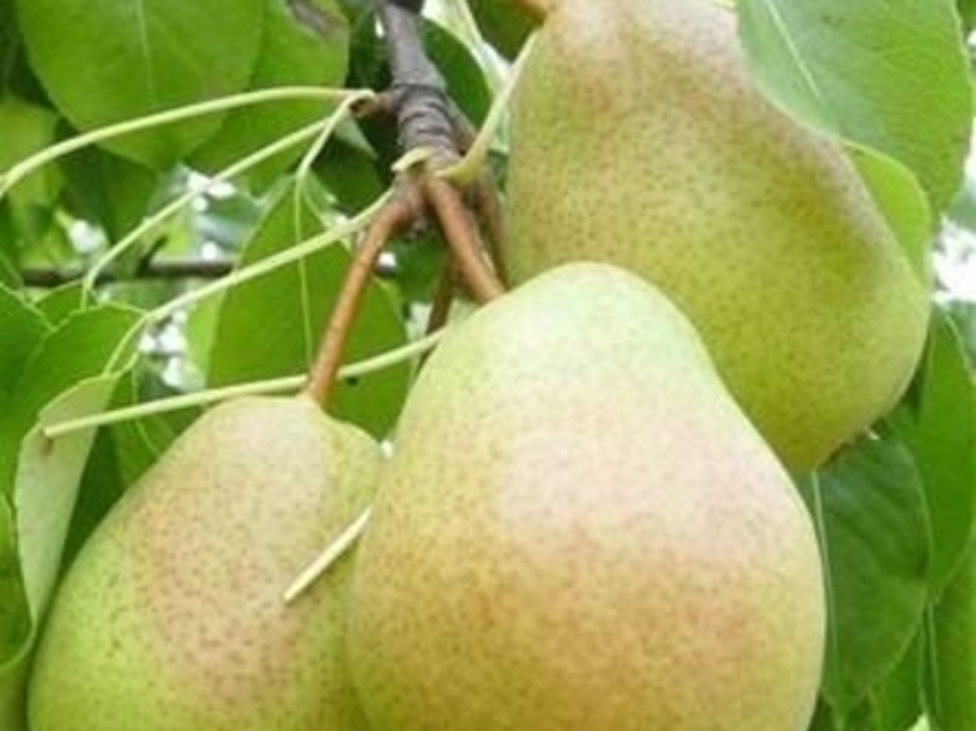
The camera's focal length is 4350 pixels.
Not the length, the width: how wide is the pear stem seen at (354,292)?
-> 0.4 centimeters
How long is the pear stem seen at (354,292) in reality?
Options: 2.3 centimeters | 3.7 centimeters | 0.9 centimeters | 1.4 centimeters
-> 3.7 centimeters
